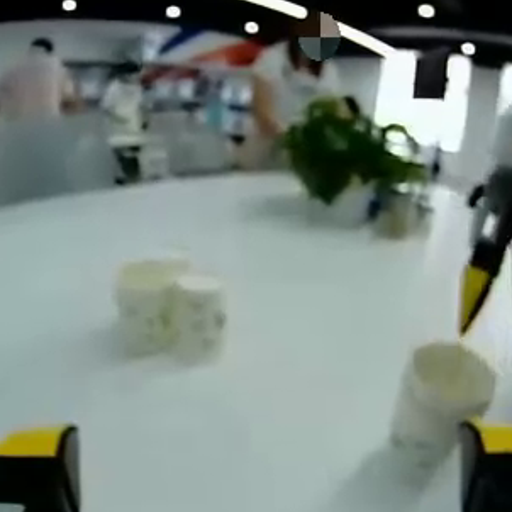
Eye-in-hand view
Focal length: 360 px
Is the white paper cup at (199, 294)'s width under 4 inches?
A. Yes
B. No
A.
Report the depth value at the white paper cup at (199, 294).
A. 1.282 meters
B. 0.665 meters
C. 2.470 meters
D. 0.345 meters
D.
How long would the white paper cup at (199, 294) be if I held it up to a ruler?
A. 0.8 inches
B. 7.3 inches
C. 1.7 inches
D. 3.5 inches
D.
